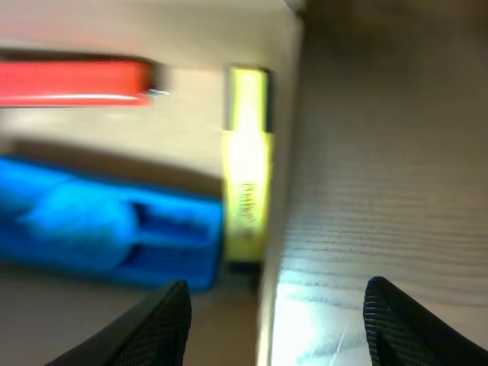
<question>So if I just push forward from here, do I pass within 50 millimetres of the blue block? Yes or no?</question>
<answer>No.</answer>
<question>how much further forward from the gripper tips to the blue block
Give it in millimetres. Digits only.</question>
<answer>81</answer>
